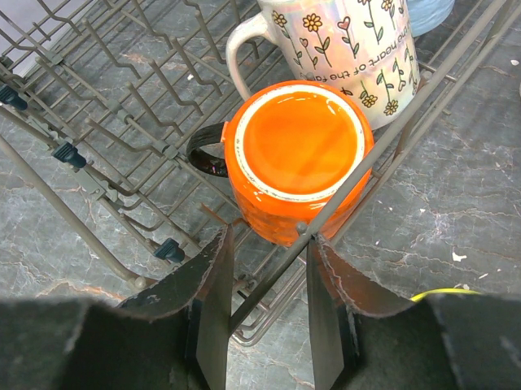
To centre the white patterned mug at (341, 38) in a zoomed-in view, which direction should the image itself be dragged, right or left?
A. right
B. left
B.
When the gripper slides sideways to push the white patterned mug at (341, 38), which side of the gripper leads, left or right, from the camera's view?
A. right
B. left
A.
